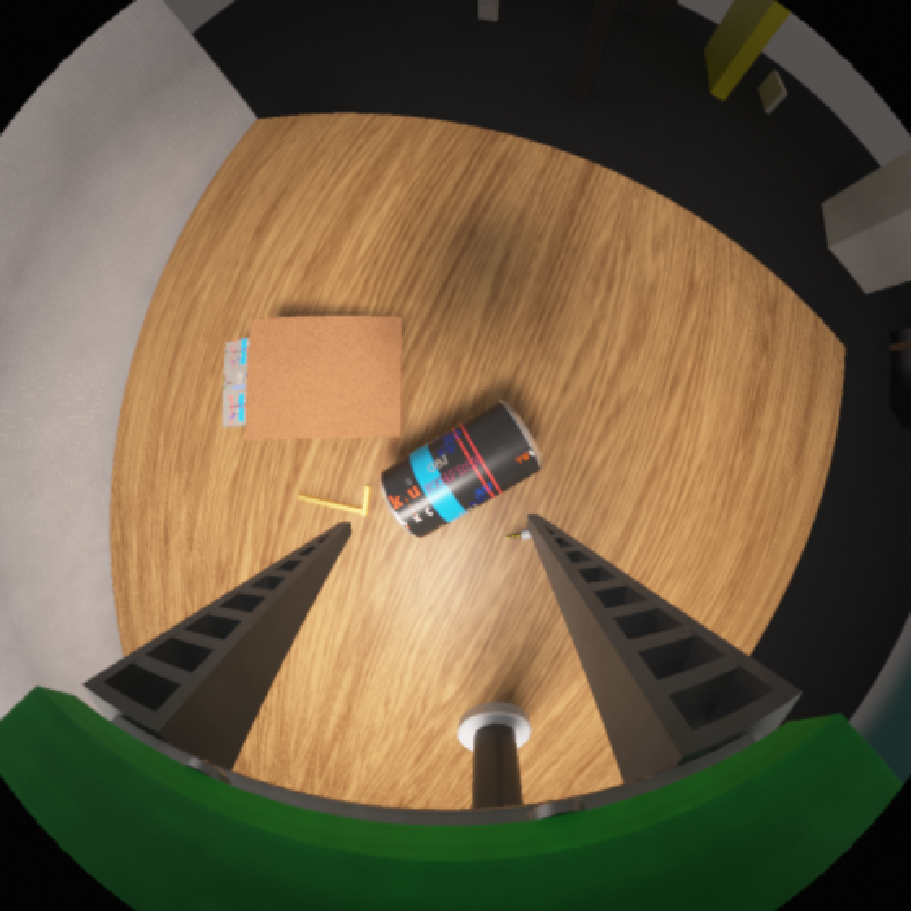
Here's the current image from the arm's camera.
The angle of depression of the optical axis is 85 degrees.
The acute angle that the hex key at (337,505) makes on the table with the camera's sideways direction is 10 degrees.
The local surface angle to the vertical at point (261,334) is 72 degrees.
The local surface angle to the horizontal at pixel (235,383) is 0 degrees.
